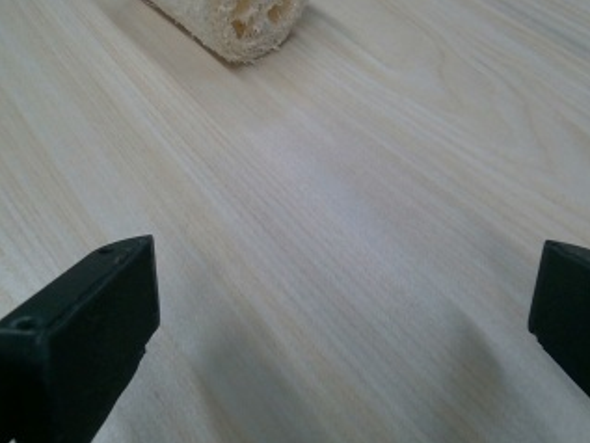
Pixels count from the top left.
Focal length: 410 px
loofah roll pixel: 235,21
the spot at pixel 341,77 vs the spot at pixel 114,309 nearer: spot at pixel 114,309
